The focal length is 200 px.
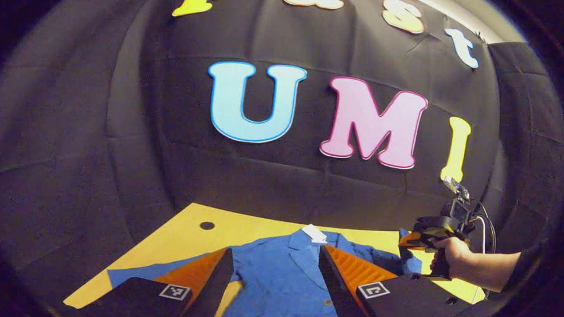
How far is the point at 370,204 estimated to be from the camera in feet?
2.178

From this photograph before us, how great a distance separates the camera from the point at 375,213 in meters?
0.671

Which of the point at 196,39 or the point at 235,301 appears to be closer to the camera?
the point at 235,301

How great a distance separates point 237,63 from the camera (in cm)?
56.1

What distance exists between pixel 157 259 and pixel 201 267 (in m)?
0.390

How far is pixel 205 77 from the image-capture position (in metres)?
0.575

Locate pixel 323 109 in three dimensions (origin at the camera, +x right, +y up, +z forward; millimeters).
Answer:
(130, 175, 597)

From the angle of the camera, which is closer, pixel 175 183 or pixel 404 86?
pixel 404 86

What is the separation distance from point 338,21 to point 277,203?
2.613 feet

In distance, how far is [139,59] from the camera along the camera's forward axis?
53.4 cm

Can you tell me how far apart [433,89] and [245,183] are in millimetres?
848

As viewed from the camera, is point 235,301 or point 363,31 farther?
point 363,31

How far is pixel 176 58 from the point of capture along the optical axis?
554mm

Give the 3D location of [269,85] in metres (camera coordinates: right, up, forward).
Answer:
(-0.038, 0.259, 0.579)

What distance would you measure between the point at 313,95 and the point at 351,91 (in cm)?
12.6

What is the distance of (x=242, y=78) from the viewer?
572mm

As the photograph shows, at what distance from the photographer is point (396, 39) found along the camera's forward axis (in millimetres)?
538

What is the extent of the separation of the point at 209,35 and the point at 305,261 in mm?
846

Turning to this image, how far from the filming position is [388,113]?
0.587 metres

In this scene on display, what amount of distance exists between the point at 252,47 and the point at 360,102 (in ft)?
1.329

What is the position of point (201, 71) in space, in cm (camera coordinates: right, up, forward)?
(-26.7, 33.5, 56.9)
